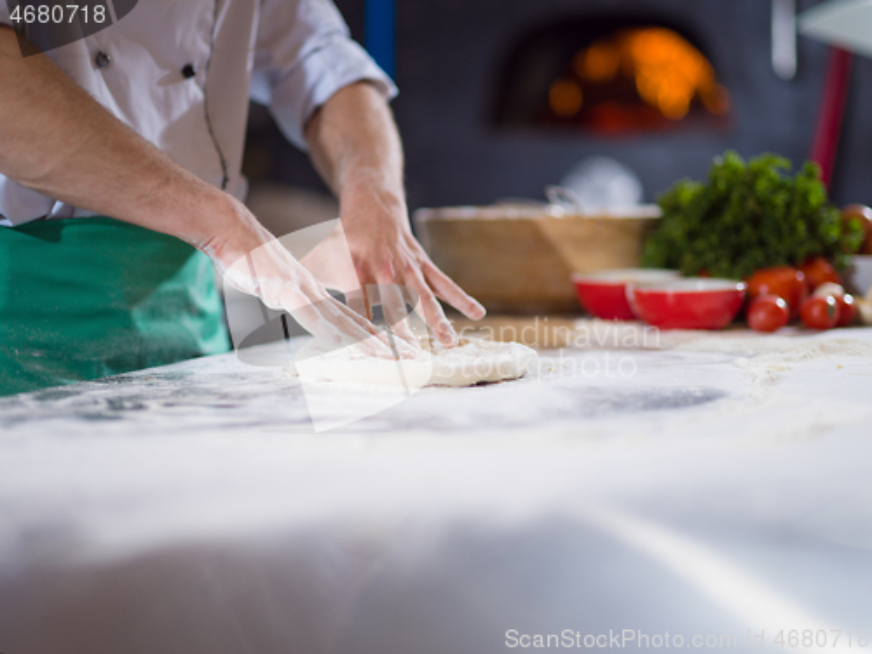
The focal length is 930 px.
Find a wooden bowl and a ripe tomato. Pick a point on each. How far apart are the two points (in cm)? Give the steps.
Wooden bowl: pixel (531, 250), depth ≈ 133.9 cm
Ripe tomato: pixel (780, 285), depth ≈ 121.0 cm
Gap across the image ≈ 31.7 cm
Depth gap = 133.9 - 121.0 = 12.9 cm
Distance = √(gap across the image² + depth gap²) = √(31.7² + 12.9²) = 34.2 cm
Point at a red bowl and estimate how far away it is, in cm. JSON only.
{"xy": [688, 302], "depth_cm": 113.2}
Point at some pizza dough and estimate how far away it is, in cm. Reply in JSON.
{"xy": [417, 370], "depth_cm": 86.3}
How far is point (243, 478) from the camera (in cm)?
68.4
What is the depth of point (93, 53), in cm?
97.0
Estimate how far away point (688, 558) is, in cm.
67.9
